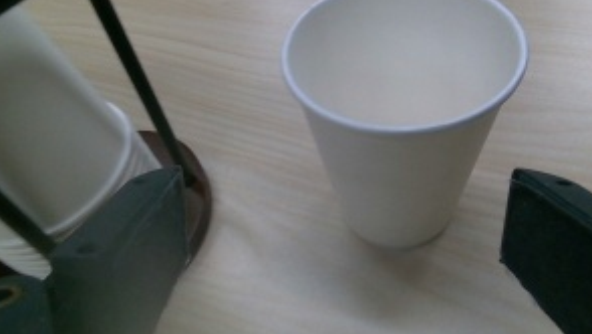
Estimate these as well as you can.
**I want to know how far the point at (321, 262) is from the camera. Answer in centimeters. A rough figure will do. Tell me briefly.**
Its depth is about 19 cm.

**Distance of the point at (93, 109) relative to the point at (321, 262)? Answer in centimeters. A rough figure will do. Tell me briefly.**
~11 cm

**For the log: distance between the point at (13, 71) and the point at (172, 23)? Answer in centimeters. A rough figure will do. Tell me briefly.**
About 22 cm, straight-line.

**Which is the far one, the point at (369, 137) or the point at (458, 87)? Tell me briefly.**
The more distant is the point at (458, 87).

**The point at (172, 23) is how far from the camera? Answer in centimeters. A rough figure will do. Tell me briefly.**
Somewhere near 33 cm.

